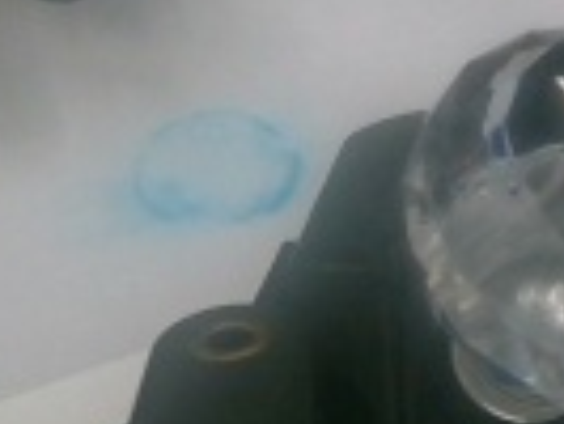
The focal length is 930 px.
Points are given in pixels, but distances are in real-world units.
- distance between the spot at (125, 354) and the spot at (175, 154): 6.8 cm
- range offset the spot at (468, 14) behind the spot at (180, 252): 5.2 cm
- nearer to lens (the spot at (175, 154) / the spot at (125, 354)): The spot at (125, 354)
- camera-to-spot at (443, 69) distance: 30.7 cm
